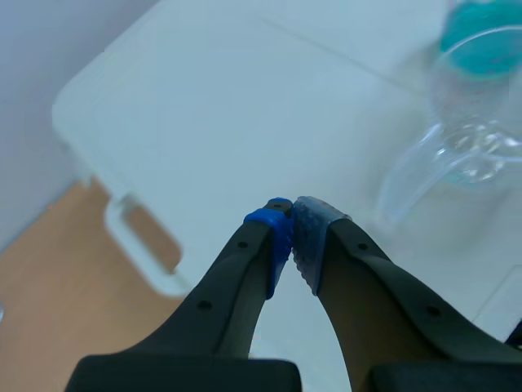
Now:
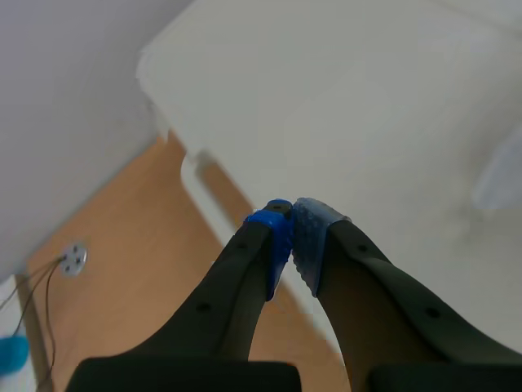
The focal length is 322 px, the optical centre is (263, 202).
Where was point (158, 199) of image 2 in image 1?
[85, 244]
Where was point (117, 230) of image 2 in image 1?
[37, 283]
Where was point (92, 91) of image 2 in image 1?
out of view
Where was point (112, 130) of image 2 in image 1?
[27, 174]
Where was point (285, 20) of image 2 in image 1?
[203, 67]
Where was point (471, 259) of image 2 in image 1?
hidden
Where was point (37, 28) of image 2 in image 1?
out of view
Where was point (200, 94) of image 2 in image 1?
[122, 138]
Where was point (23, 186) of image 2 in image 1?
out of view
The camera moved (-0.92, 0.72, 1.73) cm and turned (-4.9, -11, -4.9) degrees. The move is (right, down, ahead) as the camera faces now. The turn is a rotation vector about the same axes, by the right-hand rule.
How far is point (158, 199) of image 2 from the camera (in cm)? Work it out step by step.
In image 1: (85, 244)
Lens distortion: small
Corrected for the turn = (85, 244) rotated by (4.9, 11, 4.9) degrees = (158, 202)
Disparity in y = 202 - 199 = 3 px, too small to triangulate
Depth: about 62.9 cm
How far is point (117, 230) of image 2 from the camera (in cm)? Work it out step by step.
In image 1: (37, 283)
Lens distortion: small
Corrected for the turn = (37, 283) rotated by (4.9, 11, 4.9) degrees = (117, 233)
Disparity in y = 233 - 230 = 3 px, too small to triangulate
Depth: about 64.5 cm
